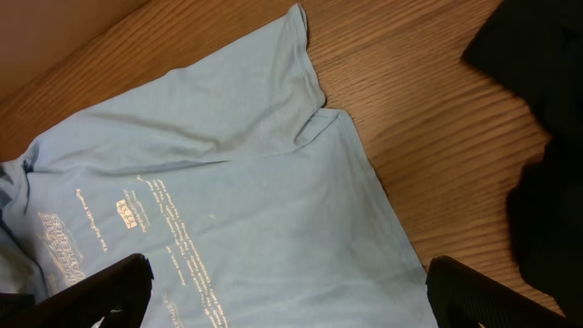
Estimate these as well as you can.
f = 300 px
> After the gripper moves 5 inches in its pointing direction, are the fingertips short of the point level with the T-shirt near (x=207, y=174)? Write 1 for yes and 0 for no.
1
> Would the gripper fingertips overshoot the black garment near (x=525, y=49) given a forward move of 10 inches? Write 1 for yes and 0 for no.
1
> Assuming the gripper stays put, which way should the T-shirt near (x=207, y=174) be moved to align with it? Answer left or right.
Right.
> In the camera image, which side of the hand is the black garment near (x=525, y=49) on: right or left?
Right.
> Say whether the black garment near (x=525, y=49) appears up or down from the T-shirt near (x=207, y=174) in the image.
Up.
